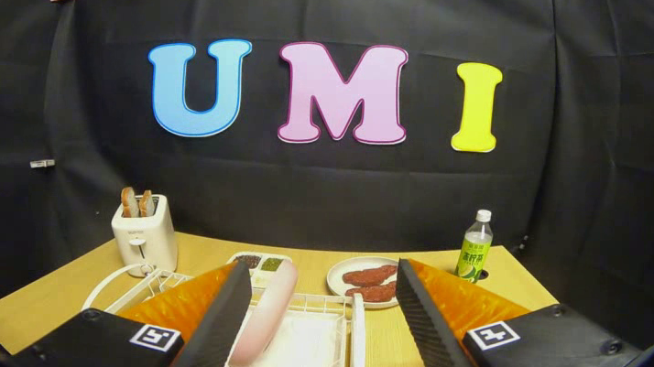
**Does the green bottle lie farther from the camera than the surface at (x=299, y=163)? Answer yes or no.**
No

**Can you see a white toaster? Answer yes or no.**
Yes

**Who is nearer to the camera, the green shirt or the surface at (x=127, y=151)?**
No green shirt in view

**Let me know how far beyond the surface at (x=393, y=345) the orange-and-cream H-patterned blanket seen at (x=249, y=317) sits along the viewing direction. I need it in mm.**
Orange-and-cream H-patterned blanket not visible

**Can you see a small tray? Answer yes or no.**
Yes

